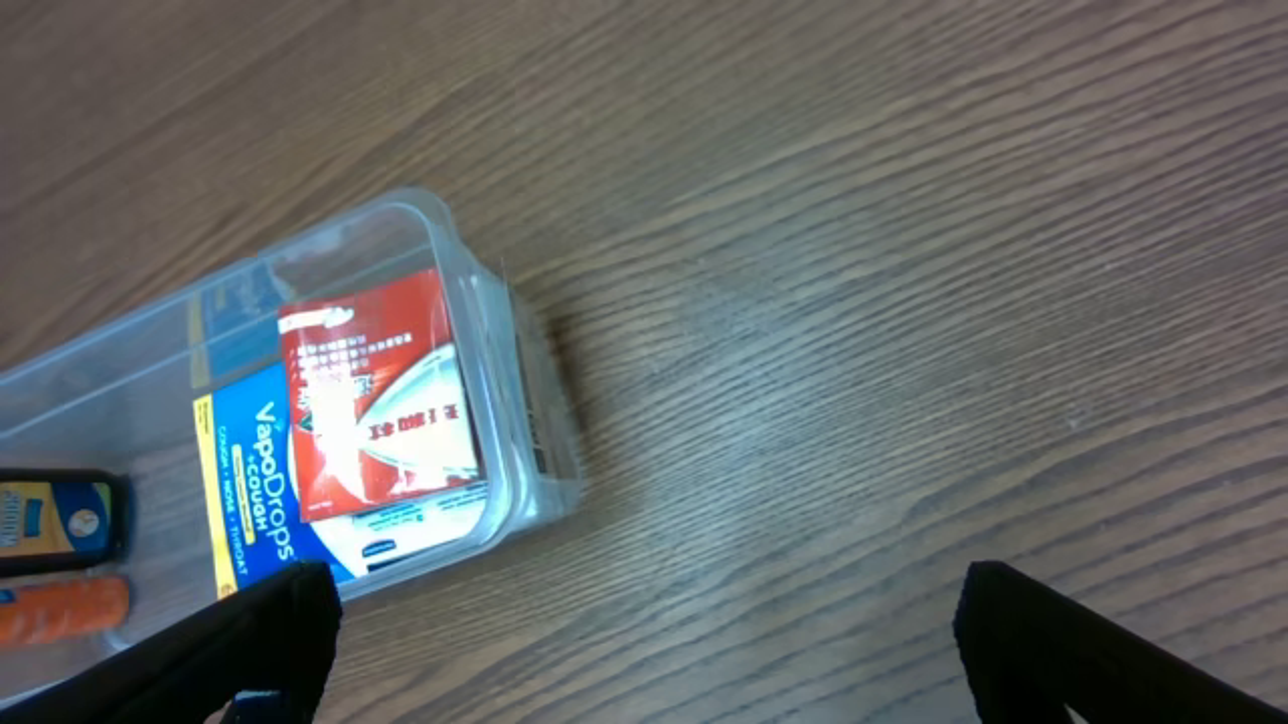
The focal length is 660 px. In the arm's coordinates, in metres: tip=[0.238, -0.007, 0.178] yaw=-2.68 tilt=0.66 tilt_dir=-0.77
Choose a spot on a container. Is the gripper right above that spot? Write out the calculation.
Container: pixel (95, 411)
Where the gripper would land: (750, 524)
Gap right in the picture ≈ -0.310 m
Gap up in the picture ≈ 0.048 m
Picture right, in the arm's axes = (cos(yaw), sin(yaw)) = (cos(-2.68), sin(-2.68)) = (-0.895, -0.445)
Picture up, in the arm's axes = (-sin(yaw), cos(yaw)) = (0.445, -0.895)
Move = gap right × picture right + gap up × picture up = -0.310 × (-0.895, -0.445) + 0.048 × (0.445, -0.895) = (0.299, 0.095) m
Goal = tip + move = (0.238, -0.007) + (0.299, 0.095) = (0.537, 0.088) m
Length of the move = √(0.299² + 0.095²) = 0.314 m
Lined up (within 0.02 m)? 0.314 ≥ 0.02, so no
